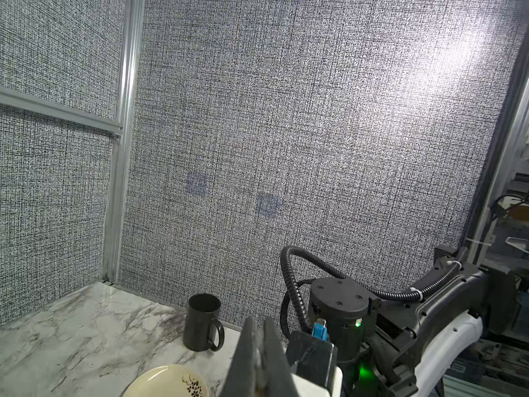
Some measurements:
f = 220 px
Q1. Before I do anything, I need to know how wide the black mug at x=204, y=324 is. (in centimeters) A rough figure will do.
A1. 8 centimeters.

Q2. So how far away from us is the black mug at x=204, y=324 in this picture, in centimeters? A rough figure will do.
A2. 51 centimeters.

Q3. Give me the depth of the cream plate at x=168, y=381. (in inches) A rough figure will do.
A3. 17 inches.

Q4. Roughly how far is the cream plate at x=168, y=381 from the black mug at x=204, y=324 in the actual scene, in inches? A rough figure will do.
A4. 5 inches.

